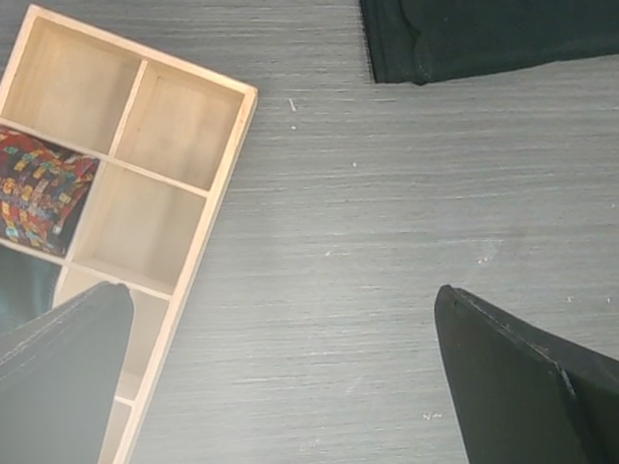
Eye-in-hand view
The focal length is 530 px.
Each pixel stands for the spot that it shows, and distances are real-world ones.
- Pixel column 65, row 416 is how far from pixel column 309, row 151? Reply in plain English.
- The distance from pixel column 309, row 151 to pixel column 65, row 416 is 33.3 centimeters.
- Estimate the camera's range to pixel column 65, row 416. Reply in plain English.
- The distance from the camera to pixel column 65, row 416 is 10.5 centimeters.
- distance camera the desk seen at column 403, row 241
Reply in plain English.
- Measured from the camera, the desk seen at column 403, row 241 is 42.8 centimeters away.
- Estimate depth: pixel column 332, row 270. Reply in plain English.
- The photo places pixel column 332, row 270 at a depth of 42.2 centimeters.
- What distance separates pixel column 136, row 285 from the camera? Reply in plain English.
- Pixel column 136, row 285 sits 35.5 centimeters from the camera.
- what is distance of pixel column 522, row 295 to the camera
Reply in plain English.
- From the lens, pixel column 522, row 295 is about 43.9 centimeters away.
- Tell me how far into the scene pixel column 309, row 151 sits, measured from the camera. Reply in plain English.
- The photo places pixel column 309, row 151 at a depth of 41.8 centimeters.
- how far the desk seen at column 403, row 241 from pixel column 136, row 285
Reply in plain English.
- In the real scene, the desk seen at column 403, row 241 and pixel column 136, row 285 are separated by 20.7 centimeters, point to point.
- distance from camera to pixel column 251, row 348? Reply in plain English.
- The depth of pixel column 251, row 348 is 41.7 centimeters.
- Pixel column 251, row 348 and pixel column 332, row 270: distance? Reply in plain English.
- A string stretched from pixel column 251, row 348 to pixel column 332, row 270 would measure 8.8 centimeters.
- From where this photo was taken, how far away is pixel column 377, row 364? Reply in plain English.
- The z-distance from the camera to pixel column 377, row 364 is 42.8 centimeters.
